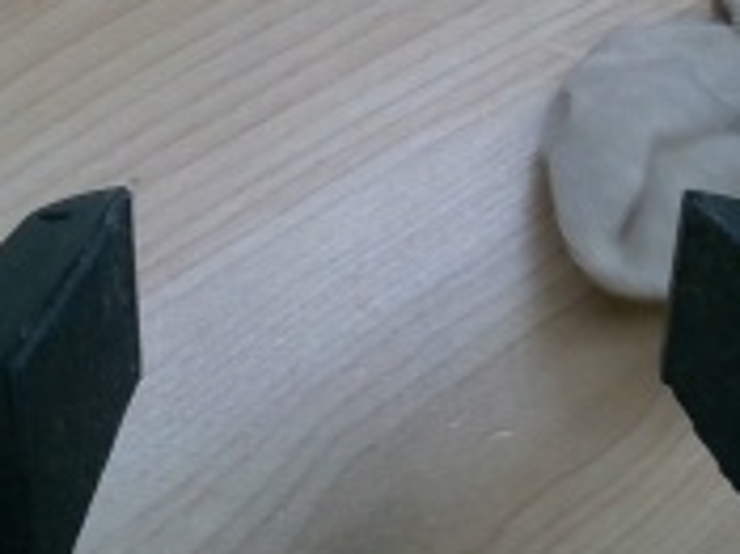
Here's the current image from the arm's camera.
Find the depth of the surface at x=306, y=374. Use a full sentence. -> The surface at x=306, y=374 sits 0.157 metres from the camera.
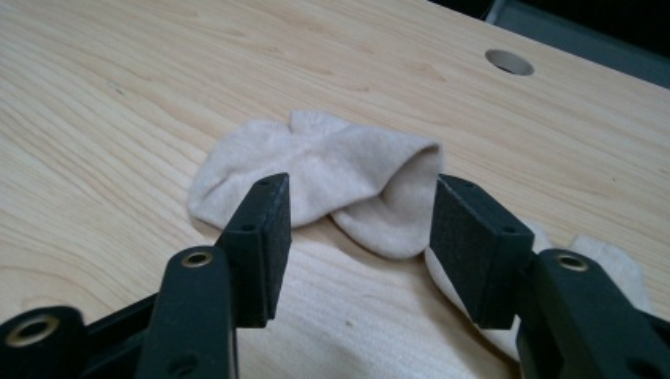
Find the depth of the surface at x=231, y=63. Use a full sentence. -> The surface at x=231, y=63 sits 0.255 metres from the camera.
